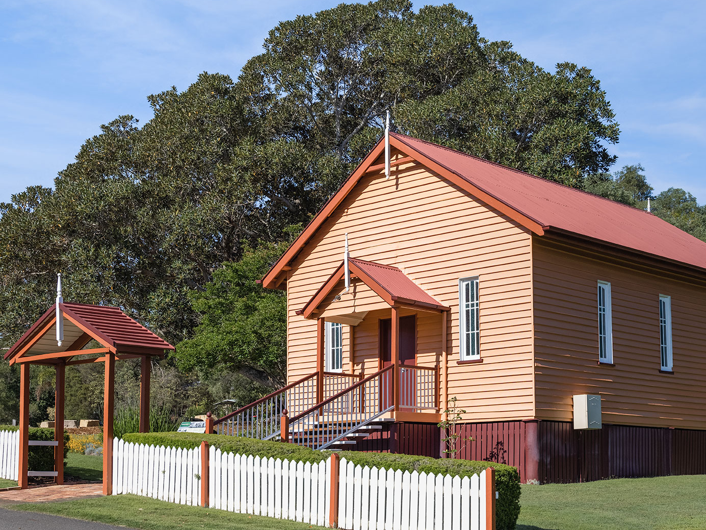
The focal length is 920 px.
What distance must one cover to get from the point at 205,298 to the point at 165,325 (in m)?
5.05

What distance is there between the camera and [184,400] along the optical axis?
44.6 meters

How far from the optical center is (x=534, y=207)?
21.1 m

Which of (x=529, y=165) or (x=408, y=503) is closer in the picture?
(x=408, y=503)

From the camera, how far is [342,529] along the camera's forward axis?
529 inches

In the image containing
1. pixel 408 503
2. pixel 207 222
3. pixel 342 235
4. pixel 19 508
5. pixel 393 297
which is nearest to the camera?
pixel 408 503

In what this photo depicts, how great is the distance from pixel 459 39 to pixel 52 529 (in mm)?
34492

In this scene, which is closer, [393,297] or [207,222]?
[393,297]

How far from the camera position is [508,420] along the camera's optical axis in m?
19.9

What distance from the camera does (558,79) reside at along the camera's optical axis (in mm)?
41070

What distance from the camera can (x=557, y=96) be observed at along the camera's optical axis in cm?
4101

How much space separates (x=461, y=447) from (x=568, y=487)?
2660 millimetres

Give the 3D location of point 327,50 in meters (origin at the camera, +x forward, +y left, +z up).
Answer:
(45.46, 1.28, 10.58)

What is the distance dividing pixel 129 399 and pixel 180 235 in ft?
27.3

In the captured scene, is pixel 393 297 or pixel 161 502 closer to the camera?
pixel 161 502

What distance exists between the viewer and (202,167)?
136 ft

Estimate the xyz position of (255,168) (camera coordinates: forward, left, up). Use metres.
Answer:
(39.21, 4.14, 4.12)

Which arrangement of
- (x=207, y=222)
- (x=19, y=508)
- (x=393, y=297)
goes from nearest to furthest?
1. (x=19, y=508)
2. (x=393, y=297)
3. (x=207, y=222)

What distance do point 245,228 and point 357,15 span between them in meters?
12.8

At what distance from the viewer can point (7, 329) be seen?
38.8m

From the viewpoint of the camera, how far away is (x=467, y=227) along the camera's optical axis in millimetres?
21297

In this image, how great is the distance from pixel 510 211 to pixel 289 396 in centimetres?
752

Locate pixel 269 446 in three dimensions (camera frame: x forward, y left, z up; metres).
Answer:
(15.41, 1.40, -3.02)
